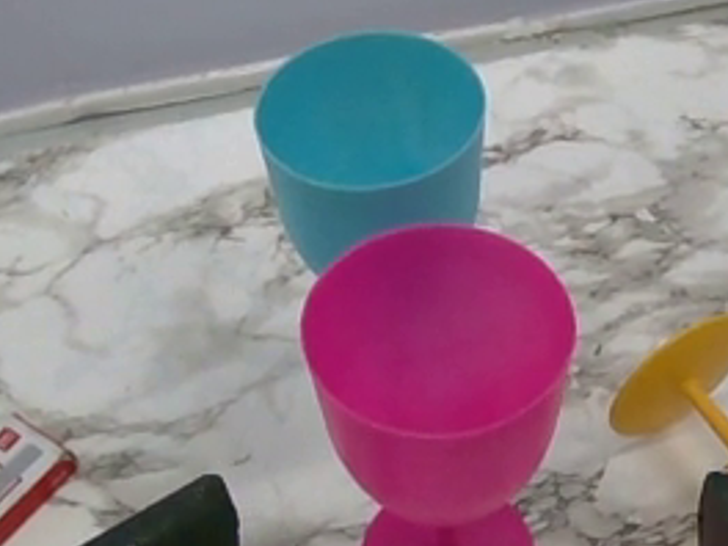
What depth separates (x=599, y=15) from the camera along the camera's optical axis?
0.69m

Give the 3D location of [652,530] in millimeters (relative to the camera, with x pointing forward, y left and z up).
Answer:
(455, -126, -113)

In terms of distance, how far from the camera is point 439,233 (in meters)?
0.36

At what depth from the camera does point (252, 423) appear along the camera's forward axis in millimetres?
508

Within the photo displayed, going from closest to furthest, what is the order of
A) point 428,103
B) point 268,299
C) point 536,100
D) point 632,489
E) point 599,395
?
point 428,103, point 632,489, point 599,395, point 268,299, point 536,100

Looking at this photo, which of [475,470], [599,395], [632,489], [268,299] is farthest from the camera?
[268,299]

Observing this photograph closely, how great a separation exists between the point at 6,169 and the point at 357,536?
30.1 cm

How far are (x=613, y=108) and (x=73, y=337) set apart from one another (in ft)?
1.06

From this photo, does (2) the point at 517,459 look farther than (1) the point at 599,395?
No

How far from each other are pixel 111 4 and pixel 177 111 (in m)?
0.07

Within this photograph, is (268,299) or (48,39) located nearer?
(268,299)

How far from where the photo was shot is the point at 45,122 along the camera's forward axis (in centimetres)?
65.6

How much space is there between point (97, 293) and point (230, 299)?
0.219ft

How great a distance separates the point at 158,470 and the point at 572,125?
302 mm

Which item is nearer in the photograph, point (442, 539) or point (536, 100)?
point (442, 539)

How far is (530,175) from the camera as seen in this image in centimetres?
59.9

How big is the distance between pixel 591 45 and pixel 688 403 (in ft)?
0.94

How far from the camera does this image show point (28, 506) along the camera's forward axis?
481 millimetres

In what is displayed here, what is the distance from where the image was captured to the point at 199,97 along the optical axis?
0.66 meters

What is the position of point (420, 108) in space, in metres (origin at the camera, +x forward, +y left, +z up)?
(0.434, -0.023, 0.064)

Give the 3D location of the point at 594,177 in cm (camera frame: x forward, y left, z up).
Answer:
(59.4, -12.8, 5.3)

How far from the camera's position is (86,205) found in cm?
60.6

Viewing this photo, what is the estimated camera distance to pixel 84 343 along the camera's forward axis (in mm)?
546
